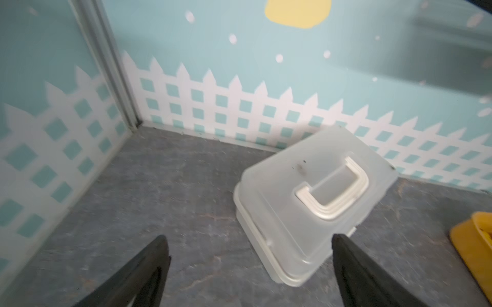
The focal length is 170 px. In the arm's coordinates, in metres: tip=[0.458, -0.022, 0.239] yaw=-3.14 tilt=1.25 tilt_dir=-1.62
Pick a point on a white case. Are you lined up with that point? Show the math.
White case: at (306, 207)
Going straight down, the gripper lands at: (225, 298)
Error right in the image ≈ 0.092 m
Error up in the image ≈ 0.078 m
Image right, in the arm's axes = (cos(yaw), sin(yaw)) = (cos(-3.14), sin(-3.14)) = (-1.000, -0.002)
Image up, in the arm's axes = (-sin(yaw), cos(yaw)) = (0.002, -1.000)
Move = error right · image right + error up · image up = 0.092 · (-1.000, -0.002) + 0.078 · (0.002, -1.000) = (-0.092, -0.078) m
New position = tip + move = (0.458, -0.022) + (-0.092, -0.078) = (0.366, -0.100) m
Length of the move = √((-0.092)² + (-0.078)²) = 0.121 m
Lined up (within 0.02 m)? 0.121 ≥ 0.02, so no
